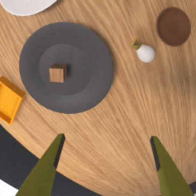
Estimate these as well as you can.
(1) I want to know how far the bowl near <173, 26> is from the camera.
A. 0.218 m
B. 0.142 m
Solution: A
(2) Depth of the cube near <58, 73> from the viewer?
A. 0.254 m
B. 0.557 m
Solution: A
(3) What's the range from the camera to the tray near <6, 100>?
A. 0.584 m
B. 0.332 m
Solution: B
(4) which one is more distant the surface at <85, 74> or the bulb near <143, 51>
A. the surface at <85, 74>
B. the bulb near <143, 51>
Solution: A
